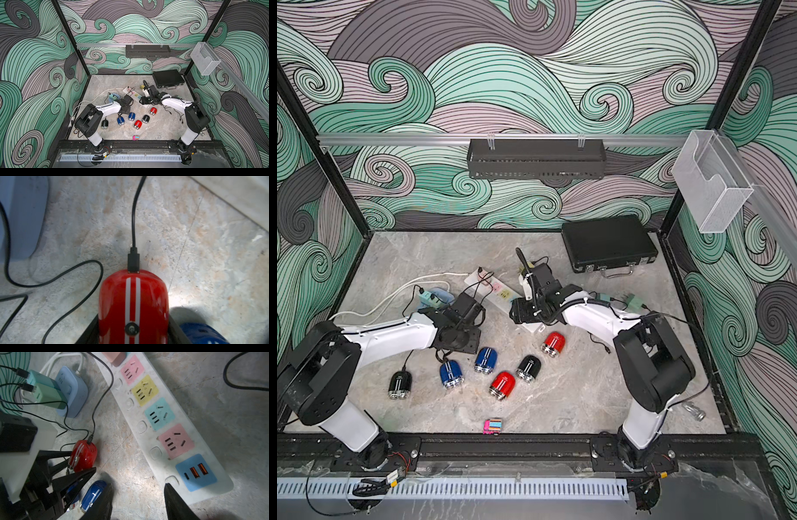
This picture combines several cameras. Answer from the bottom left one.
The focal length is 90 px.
1. The glossy blue shaver near column 92, row 494 sits on which side of the fingers, left or right?
[A] left
[B] right
[A]
2. Project the fingertip-to-glossy blue shaver near column 92, row 494 vector onto the approach axis: how long is it?
[A] 4 cm
[B] 8 cm
[C] 11 cm
[D] 6 cm
[D]
3. Going by the picture from the wrist, should the gripper shift up or shift down to point at the glossy blue shaver near column 92, row 494?
[A] down
[B] up
[A]
